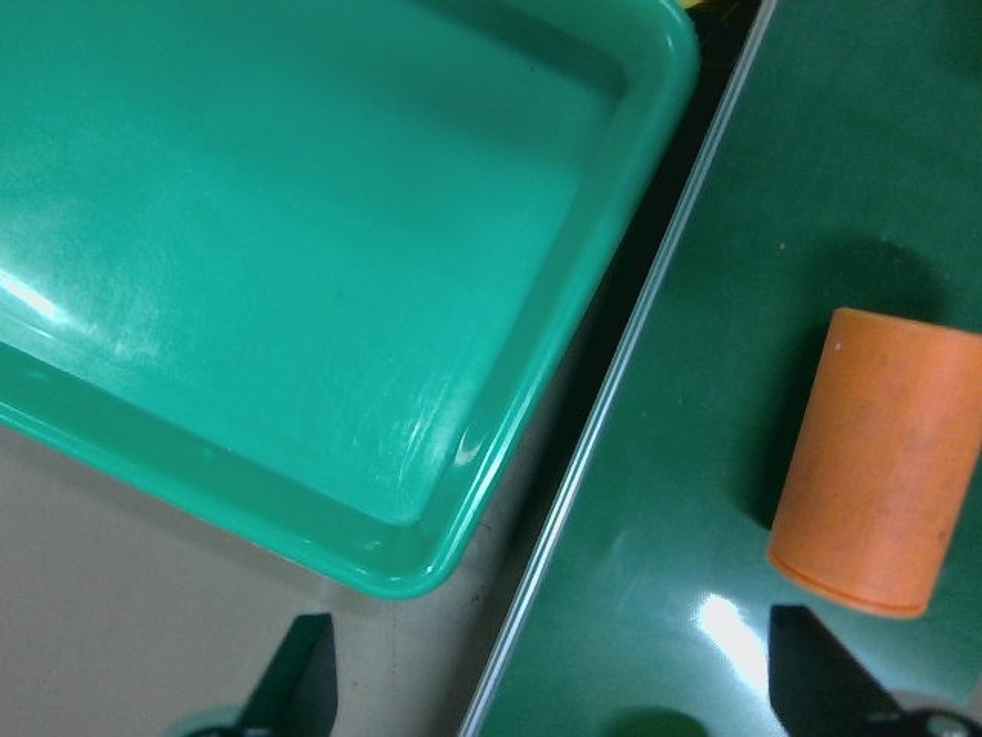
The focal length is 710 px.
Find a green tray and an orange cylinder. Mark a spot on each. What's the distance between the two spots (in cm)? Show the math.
Green tray: pixel (312, 231), depth ≈ 28.6 cm
Orange cylinder: pixel (887, 446), depth ≈ 19.1 cm
Gap across the image ≈ 19.4 cm
Depth gap = 28.6 - 19.1 = 9.5 cm
Total distance = sqrt(gap across the image^2 + depth gap^2) = sqrt(19.4^2 + 9.5^2) = 21.6 cm
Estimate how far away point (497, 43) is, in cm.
26.9
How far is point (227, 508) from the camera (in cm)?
28.7
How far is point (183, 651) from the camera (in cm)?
32.1
